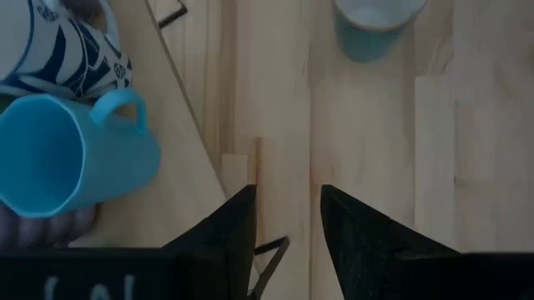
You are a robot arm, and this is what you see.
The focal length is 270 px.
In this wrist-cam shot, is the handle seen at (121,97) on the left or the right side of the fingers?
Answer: left
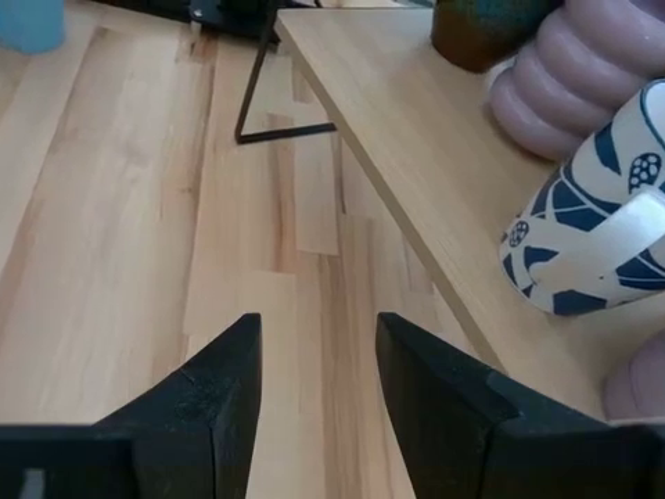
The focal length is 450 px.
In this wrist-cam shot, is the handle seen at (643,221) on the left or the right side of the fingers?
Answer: right
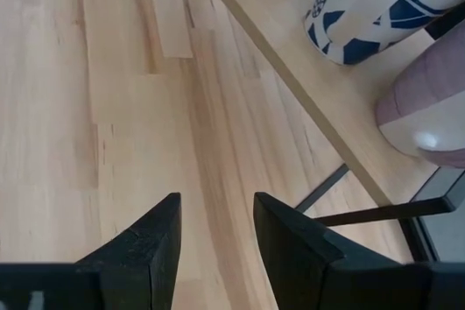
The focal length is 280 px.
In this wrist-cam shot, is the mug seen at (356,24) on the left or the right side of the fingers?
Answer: right
